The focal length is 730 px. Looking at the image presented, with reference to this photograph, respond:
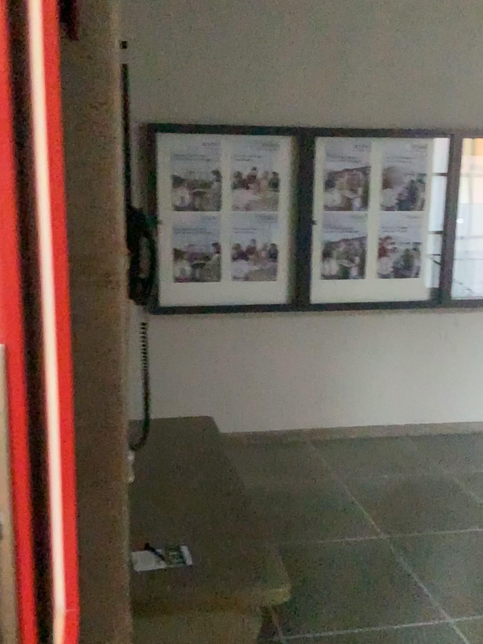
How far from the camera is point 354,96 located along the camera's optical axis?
177 inches

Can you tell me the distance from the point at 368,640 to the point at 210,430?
137 centimetres

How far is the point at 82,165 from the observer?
3.34 ft

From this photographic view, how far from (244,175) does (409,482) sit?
205 cm

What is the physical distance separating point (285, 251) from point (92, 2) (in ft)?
12.0

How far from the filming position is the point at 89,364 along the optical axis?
42.3 inches

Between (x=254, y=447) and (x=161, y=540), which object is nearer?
(x=161, y=540)

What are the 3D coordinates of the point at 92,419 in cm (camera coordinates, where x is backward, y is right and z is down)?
(-110, -22, 15)

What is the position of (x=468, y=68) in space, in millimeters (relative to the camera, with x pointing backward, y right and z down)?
(-4593, 1416, -1581)

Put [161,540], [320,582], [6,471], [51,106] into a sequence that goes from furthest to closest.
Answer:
[320,582], [161,540], [51,106], [6,471]

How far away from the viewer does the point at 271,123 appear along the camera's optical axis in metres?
4.44

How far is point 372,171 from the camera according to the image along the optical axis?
4.61 metres

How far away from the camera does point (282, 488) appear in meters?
4.04

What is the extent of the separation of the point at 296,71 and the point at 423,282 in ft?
5.12

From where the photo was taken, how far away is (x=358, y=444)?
15.7 ft

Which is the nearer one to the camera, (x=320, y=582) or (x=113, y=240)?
(x=113, y=240)

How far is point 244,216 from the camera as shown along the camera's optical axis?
4512 millimetres

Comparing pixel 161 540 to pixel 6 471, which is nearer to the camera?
pixel 6 471

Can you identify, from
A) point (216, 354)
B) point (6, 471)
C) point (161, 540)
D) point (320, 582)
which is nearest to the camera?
point (6, 471)

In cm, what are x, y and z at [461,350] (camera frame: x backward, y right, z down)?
(-495, 149, 20)

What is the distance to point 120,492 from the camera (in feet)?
3.75

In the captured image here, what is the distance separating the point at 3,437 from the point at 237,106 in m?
4.13

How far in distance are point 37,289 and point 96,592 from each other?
73 cm
